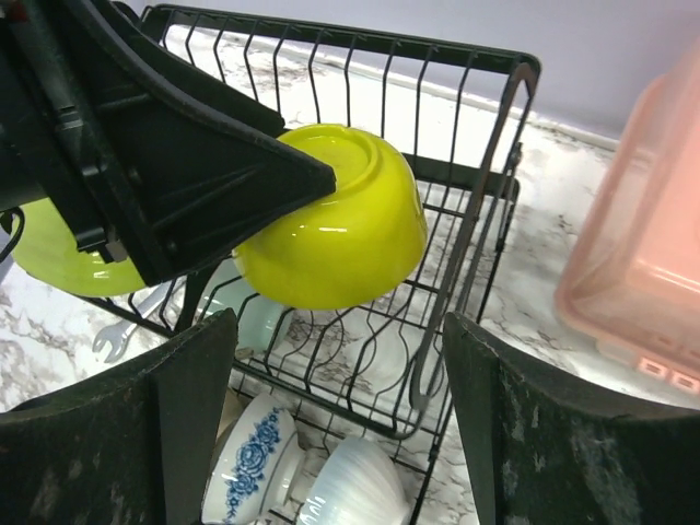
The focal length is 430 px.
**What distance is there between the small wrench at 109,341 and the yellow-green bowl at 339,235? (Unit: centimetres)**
Approx. 46.8 cm.

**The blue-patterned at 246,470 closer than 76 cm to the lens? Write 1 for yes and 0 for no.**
1

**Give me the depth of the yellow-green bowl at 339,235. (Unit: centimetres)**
Approx. 19.5 cm.

